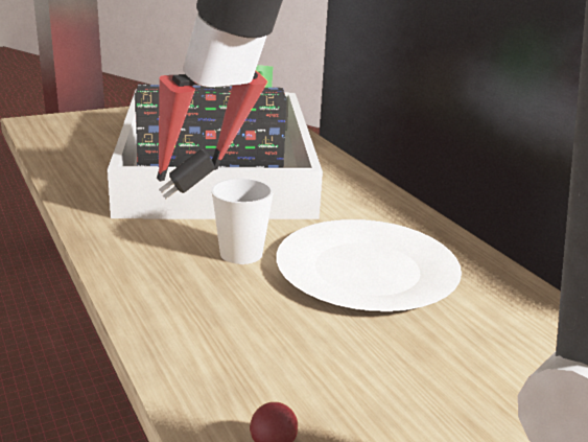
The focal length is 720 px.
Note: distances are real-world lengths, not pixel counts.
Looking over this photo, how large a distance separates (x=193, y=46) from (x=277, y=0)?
87 millimetres

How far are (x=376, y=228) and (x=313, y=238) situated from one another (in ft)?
0.319

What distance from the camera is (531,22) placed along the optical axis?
1115 mm

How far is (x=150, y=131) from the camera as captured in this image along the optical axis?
1.028m

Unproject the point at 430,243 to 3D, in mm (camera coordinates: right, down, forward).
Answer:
(187, 31, 984)

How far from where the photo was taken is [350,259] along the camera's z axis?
95.3 centimetres

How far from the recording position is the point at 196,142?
1.041m

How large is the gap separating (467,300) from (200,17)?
0.472 meters

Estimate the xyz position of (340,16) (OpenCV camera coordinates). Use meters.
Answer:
(0.104, -0.453, 1.596)

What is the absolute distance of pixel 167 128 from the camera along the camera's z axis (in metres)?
0.686

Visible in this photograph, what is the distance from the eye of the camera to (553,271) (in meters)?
1.161

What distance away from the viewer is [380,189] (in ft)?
3.868

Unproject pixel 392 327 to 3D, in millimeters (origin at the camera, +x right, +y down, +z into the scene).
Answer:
(112, 121, 822)

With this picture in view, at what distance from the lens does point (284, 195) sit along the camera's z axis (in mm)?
1047

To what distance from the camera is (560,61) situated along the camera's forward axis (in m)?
1.077
